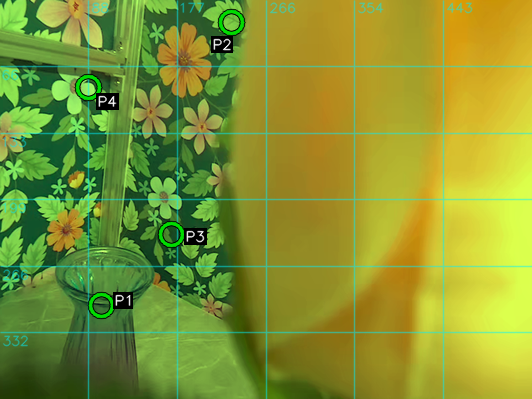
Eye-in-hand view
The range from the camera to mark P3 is 31 inches.
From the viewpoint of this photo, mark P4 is 26 inches away.
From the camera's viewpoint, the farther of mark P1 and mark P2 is mark P2.
